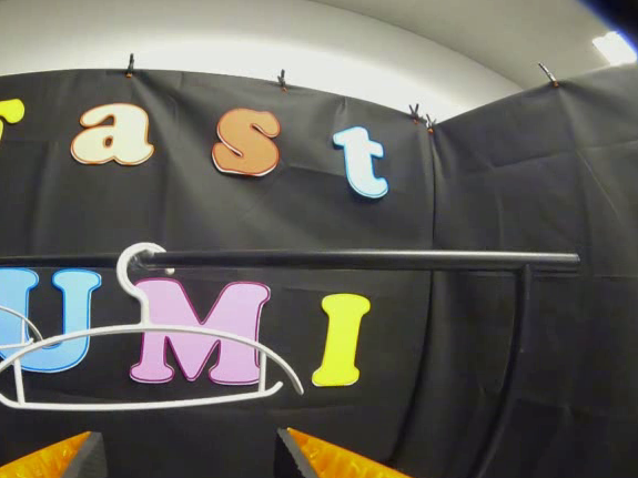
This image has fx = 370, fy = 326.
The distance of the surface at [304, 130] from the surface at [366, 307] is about 63.6 cm.
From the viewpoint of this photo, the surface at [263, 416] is 87.6 cm away.
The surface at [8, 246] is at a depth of 61.2 cm.
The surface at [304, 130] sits 107.7 cm from the camera.
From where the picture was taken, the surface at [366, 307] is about 107.3 cm away.
